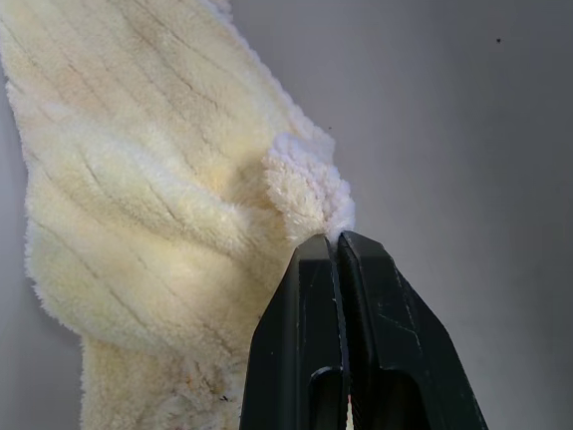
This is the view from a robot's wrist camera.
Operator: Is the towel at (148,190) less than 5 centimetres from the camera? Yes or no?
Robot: no
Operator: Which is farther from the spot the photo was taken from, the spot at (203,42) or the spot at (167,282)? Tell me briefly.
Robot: The spot at (203,42) is the more distant one.
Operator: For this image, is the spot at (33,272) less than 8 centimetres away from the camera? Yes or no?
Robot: no
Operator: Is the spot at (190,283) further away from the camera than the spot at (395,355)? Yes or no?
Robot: yes
